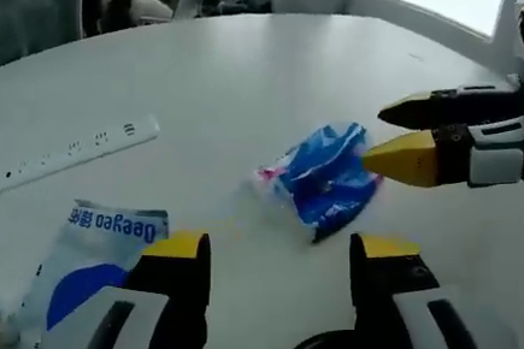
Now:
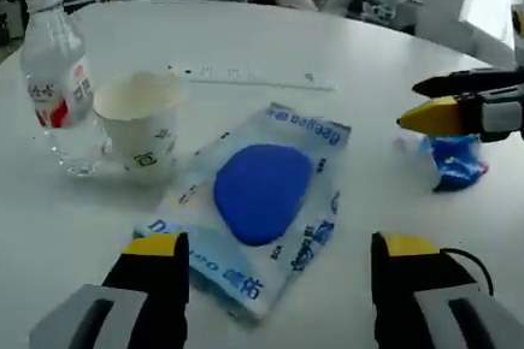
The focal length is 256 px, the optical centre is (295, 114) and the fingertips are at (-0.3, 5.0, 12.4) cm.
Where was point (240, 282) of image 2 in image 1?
out of view
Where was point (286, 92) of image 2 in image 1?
[106, 162]
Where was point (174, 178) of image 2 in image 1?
[20, 335]
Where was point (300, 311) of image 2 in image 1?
out of view
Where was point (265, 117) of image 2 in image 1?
[70, 227]
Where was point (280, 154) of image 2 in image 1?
[93, 279]
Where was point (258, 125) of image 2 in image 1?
[66, 243]
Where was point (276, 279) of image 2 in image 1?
out of view
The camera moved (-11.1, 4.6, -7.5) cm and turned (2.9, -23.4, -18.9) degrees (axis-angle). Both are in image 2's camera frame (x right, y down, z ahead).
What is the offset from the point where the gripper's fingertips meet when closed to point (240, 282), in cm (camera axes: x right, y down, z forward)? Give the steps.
In image 1: out of view, so can't triangulate
Depth by eye ≈ 14.6 cm
Right of the camera ≈ -3.8 cm
Down from the camera ≈ 11.5 cm
From the fingertips = (right, down, depth) − fingertips = (-3.8, 11.5, 14.6) − (-0.3, 5.0, 12.4) = (-3.5, 6.5, 2.2) cm
If I closed now, would that point be between the fingertips? no
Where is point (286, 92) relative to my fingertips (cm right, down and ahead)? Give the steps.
In image 1: (106, 162)
Lens distortion: too large to triangulate
Depth by eye ≈ 35.3 cm
Right of the camera = (x − centre x) × depth ÷ focal length = (286 − 295) × 35.3 ÷ 256 = -1.2 cm
Down from the camera = (y − centre y) × depth ÷ focal length = (92 − 114) × 35.3 ÷ 256 = -3.0 cm
From the fingertips = (right, down, depth) − fingertips = (-1.2, -3.0, 35.3) − (-0.3, 5.0, 12.4) = (-0.9, -8.0, 22.9) cm
If I closed now, would that point be between the fingertips? no
